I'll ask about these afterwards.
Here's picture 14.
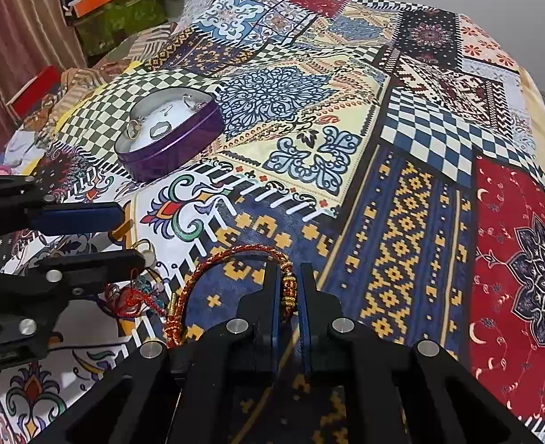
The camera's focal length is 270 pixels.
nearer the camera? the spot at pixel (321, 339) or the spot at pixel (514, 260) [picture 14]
The spot at pixel (321, 339) is the nearer one.
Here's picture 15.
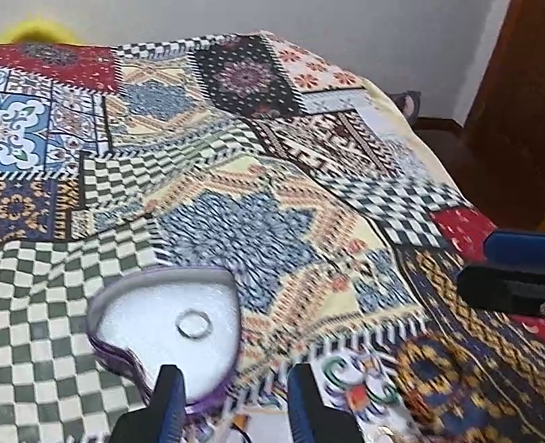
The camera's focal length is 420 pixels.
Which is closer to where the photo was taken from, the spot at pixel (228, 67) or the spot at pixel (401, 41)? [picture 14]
Should be the spot at pixel (228, 67).
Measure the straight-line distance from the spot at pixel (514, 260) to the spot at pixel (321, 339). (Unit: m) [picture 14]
Close to 0.160m.
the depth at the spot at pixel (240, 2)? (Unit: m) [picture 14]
Looks like 0.431m.
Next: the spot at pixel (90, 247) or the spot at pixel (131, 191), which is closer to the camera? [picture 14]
It's the spot at pixel (90, 247).
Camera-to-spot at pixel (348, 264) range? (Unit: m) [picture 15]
Looks like 0.299m.
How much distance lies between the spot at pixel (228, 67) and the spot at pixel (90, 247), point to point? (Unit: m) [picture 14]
I get 0.339m.
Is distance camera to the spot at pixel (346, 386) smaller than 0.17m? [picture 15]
No.
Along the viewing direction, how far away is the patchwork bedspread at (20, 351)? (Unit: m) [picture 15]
Roughly 0.232m.
